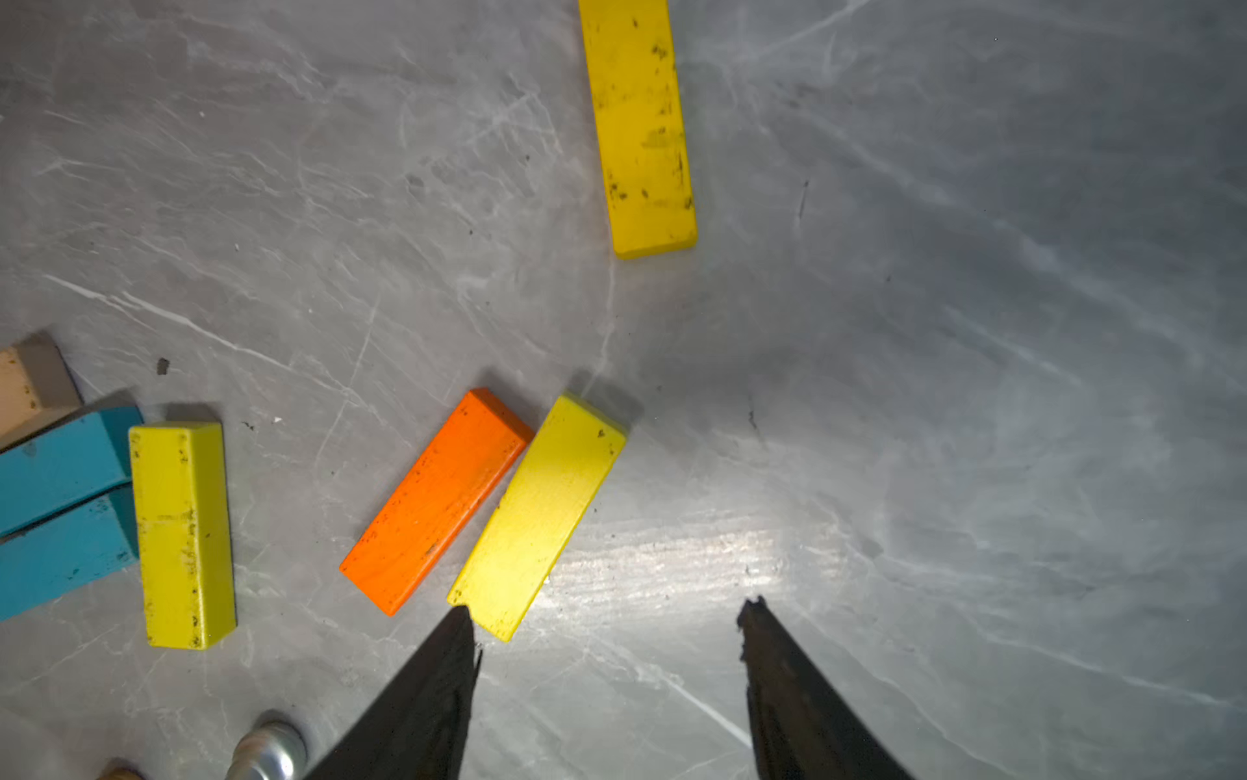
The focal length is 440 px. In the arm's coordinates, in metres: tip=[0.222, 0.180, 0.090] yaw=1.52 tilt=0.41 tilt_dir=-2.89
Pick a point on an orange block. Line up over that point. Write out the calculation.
Orange block: at (482, 437)
Spot straight below the gripper: (638, 501)
Offset right in the image ≈ -0.058 m
Offset up in the image ≈ 0.025 m
Image right, in the arm's axes = (cos(yaw), sin(yaw)) = (cos(1.52), sin(1.52)) = (0.051, 0.999)
Image up, in the arm's axes = (-sin(yaw), cos(yaw)) = (-0.999, 0.051)
Move = offset right × image right + offset up × image up = -0.058 × (0.051, 0.999) + 0.025 × (-0.999, 0.051) = (-0.028, -0.057) m
Goal = tip + move = (0.222, 0.180) + (-0.028, -0.057) = (0.194, 0.123) m
Length of the move = √((-0.028)² + (-0.057)²) = 0.064 m
Lined up already (within 0.02 m)? 0.064 ≥ 0.02, so no
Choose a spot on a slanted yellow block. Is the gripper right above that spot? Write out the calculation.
Slanted yellow block: at (175, 450)
Spot straight below the gripper: (638, 501)
Offset right in the image ≈ -0.189 m
Offset up in the image ≈ 0.016 m
Image right, in the arm's axes = (cos(yaw), sin(yaw)) = (cos(1.52), sin(1.52)) = (0.051, 0.999)
Image up, in the arm's axes = (-sin(yaw), cos(yaw)) = (-0.999, 0.051)
Move = offset right × image right + offset up × image up = -0.189 × (0.051, 0.999) + 0.016 × (-0.999, 0.051) = (-0.026, -0.188) m
Goal = tip + move = (0.222, 0.180) + (-0.026, -0.188) = (0.196, -0.008) m
Length of the move = √((-0.026)² + (-0.188)²) = 0.190 m
Lined up (within 0.02 m)? 0.190 ≥ 0.02, so no
